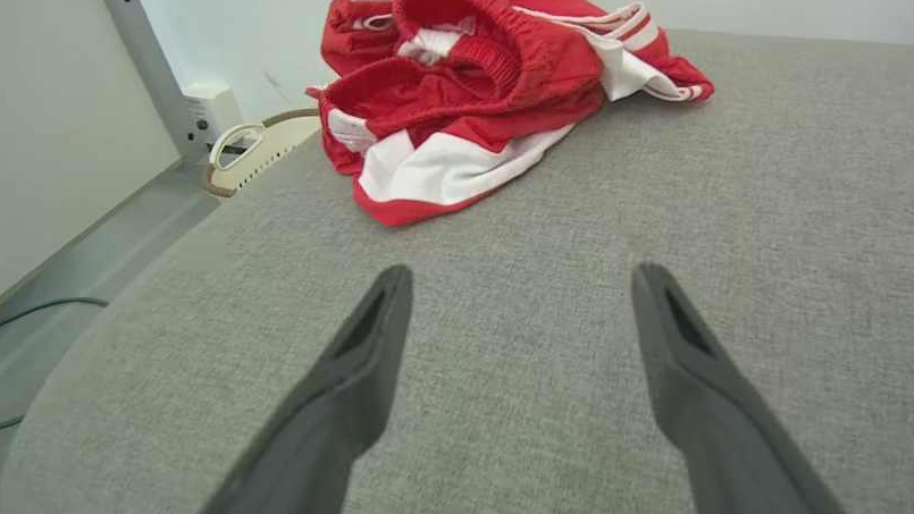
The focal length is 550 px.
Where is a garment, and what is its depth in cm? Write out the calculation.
Location: (447, 116)
Edge pixels: (355, 175), (535, 16)
Span in the image = √((535 - 355)² + (175 - 16)²) = 240 px
True span ≈ 10.9 cm
Distance = focal length × true span / span in the image = 550 × 10.9 / 240 = 25.0 cm
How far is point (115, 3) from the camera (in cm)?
71.2
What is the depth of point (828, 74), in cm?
33.1
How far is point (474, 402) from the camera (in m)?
0.191
